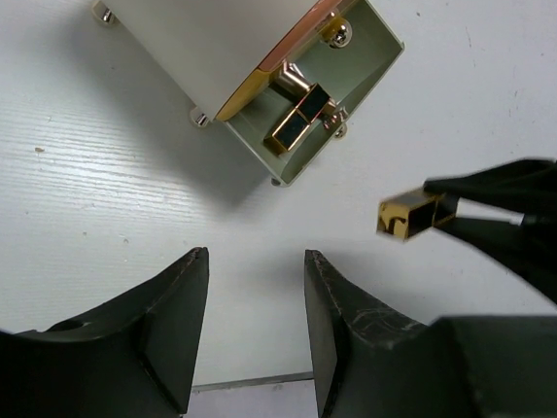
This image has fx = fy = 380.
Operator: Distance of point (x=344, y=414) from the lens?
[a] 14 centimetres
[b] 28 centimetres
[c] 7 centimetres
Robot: c
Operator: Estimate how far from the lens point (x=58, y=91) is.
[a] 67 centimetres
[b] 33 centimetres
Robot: b
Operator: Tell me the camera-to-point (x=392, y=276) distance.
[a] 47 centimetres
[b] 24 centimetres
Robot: a
